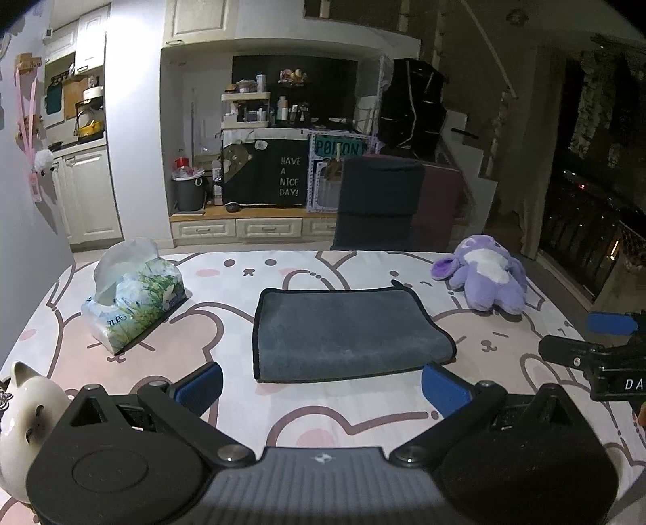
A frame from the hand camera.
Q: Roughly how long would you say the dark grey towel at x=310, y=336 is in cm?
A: 30.2 centimetres
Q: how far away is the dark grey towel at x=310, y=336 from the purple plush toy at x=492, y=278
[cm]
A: 38.6 centimetres
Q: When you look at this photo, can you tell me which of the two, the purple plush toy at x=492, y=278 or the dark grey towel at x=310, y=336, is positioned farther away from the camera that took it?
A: The purple plush toy
